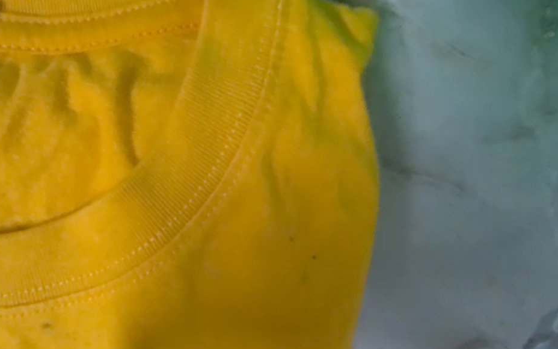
How far off is the surface at <55, 345> from whoever took this picture? No need to be exact.
108mm
Can you tell how far the surface at <141, 195> is from the camera? No need to be exact.
104mm
is the surface at <2, 15> nearer to camera compared to the surface at <372, 3>
(Y/N)
Y
Along the viewing direction, how far away is the surface at <187, 174>? No need to be exact.
105mm
what depth is the surface at <301, 67> at
No need to be exact.
108mm
Please report the distance between the lens and the surface at <199, 277>. No need to be exact.
112mm
